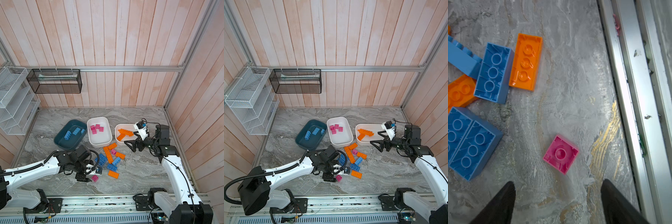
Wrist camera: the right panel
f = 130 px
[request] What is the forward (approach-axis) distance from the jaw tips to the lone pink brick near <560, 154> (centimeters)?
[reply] Roughly 5.3 centimeters
